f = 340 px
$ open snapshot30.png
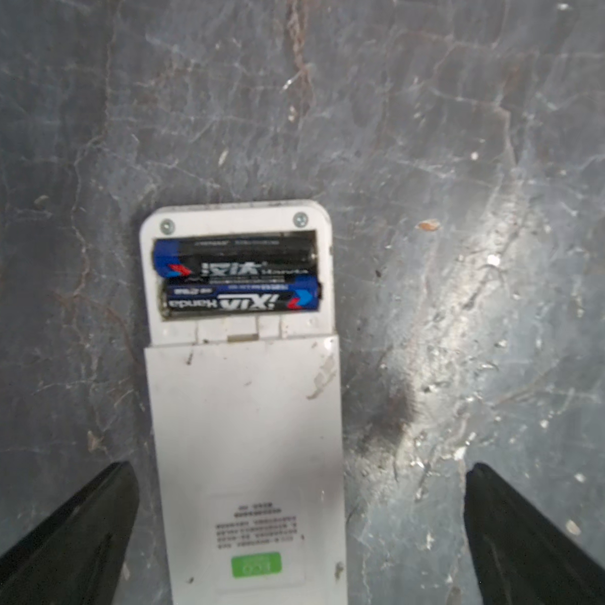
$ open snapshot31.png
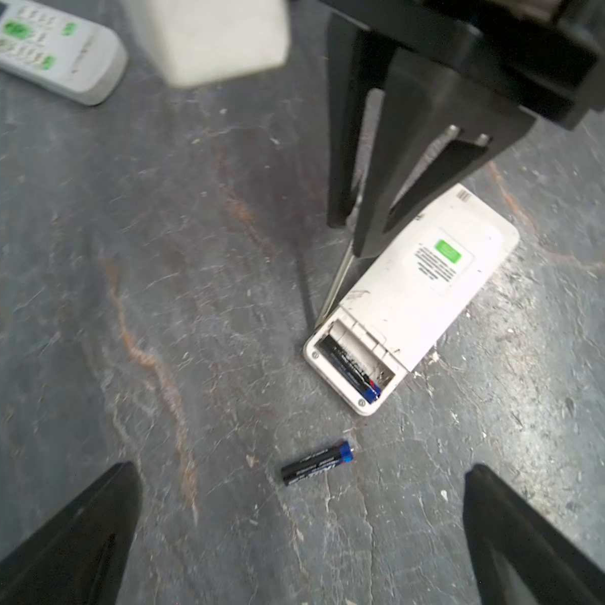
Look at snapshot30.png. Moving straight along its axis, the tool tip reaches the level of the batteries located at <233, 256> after 1 inch.
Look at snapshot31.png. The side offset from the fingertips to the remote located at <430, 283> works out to 3 inches right.
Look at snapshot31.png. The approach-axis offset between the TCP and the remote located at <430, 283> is 5 inches.
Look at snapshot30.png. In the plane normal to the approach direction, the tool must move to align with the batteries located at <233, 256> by 1 inch left and 2 inches up.
